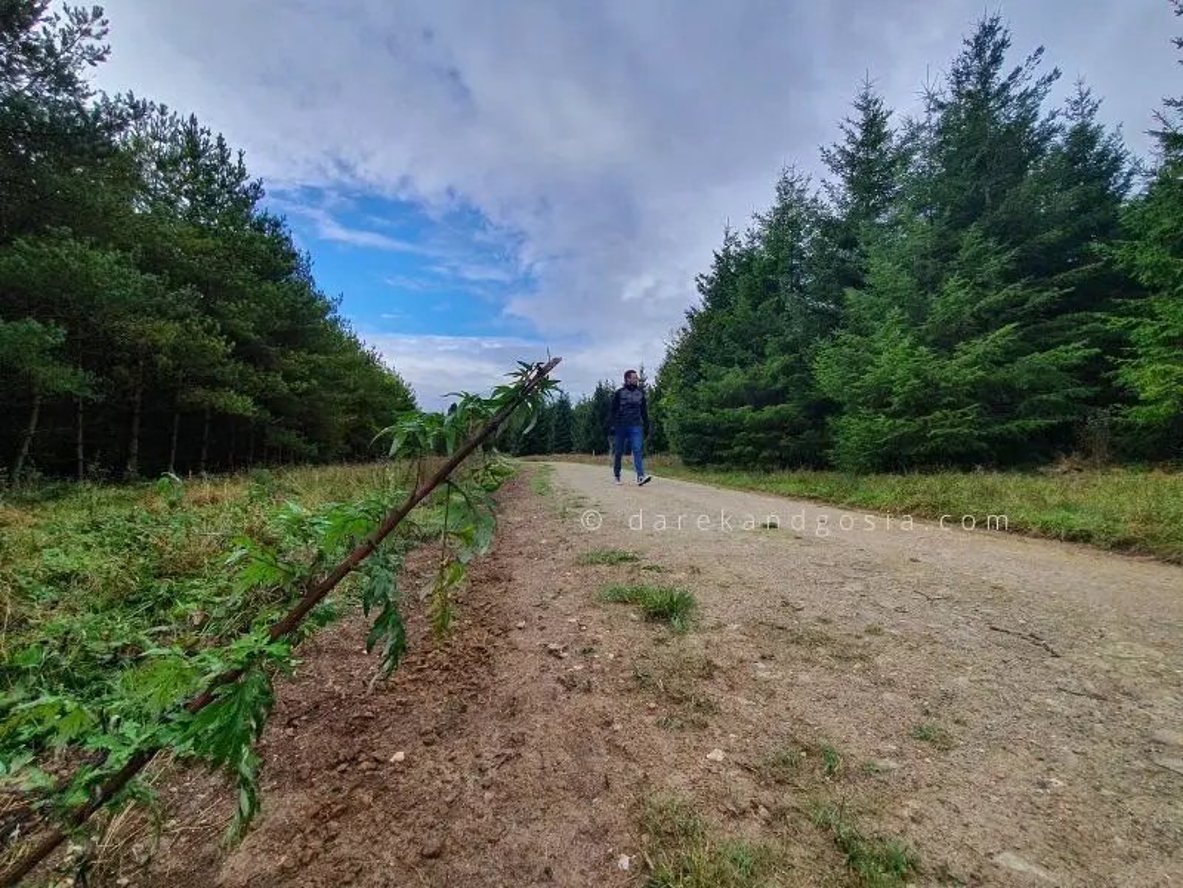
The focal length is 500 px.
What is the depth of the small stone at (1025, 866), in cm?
126.8
